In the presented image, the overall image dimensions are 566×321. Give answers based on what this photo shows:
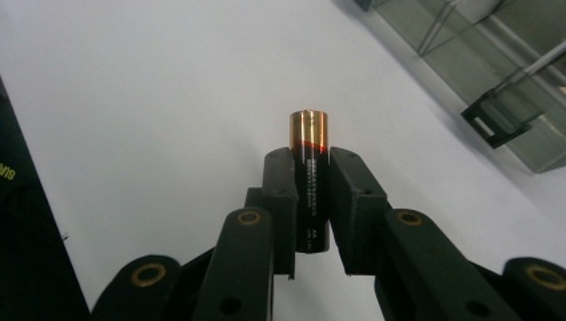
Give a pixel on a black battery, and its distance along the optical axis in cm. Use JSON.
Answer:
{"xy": [310, 166], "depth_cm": 9.6}

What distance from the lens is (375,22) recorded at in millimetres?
197

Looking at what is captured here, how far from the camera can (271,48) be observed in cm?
19.3

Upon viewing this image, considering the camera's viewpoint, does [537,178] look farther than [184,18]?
No

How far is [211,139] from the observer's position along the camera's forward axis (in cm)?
17.4

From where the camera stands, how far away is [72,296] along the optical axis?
8.02 inches

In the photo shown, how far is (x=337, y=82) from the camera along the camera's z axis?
0.18 m

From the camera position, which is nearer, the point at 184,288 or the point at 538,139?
the point at 184,288

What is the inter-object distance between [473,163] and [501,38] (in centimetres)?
9.2

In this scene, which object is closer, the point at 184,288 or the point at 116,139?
the point at 184,288

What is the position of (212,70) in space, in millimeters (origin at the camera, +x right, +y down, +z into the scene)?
(-45, -59, 189)

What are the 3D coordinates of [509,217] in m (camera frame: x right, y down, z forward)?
(0.122, 0.031, 0.155)

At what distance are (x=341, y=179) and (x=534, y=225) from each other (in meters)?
0.14

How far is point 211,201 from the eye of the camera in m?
0.16

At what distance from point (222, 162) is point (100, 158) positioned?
74 mm

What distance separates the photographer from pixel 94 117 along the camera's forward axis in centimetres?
18.1

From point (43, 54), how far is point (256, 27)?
14.7 centimetres

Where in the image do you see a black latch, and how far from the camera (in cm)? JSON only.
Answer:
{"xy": [497, 121], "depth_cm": 14.9}

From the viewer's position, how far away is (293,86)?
18.4 centimetres
